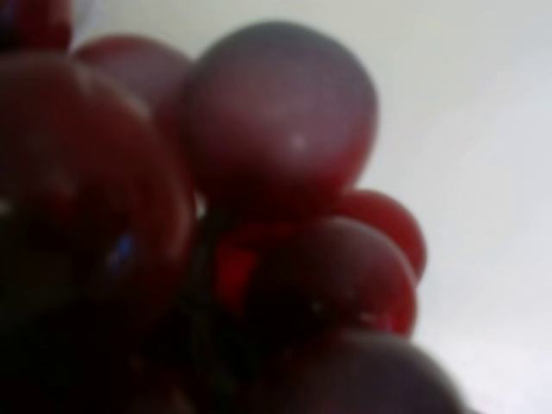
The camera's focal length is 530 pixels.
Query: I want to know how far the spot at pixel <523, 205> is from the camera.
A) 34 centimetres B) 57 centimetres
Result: A
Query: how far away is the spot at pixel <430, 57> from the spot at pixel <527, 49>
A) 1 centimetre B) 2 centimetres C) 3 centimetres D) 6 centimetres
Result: D
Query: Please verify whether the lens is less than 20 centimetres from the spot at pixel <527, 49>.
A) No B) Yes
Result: A
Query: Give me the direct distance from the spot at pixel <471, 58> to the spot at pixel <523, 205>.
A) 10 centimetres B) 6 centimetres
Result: A
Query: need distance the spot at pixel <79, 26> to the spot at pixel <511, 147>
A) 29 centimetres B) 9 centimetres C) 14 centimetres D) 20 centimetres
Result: A
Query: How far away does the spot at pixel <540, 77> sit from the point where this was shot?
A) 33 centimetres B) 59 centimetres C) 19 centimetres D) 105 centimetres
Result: A
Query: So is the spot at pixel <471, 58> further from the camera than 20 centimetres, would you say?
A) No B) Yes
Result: B
